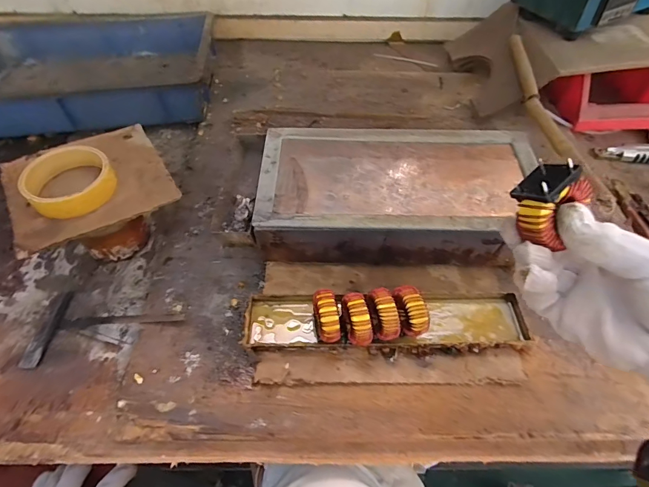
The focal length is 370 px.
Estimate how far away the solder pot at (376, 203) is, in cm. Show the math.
Edges: (261, 160), (536, 164)
Actual span ≈ 34.8 cm
Span in pixels = √((536 - 261)² + (164 - 160)²) = 275 px
Depth = focal length · actual span / span in pixels = 370 · 34.8 / 275 = 46.8 cm
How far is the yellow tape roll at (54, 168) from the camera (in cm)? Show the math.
Edges: (17, 181), (117, 181)
Actual span ≈ 10.9 cm
Span in pixels = 117 - 17 = 100 px
Depth = focal length · actual span / span in pixels = 370 · 10.9 / 100 = 40.3 cm
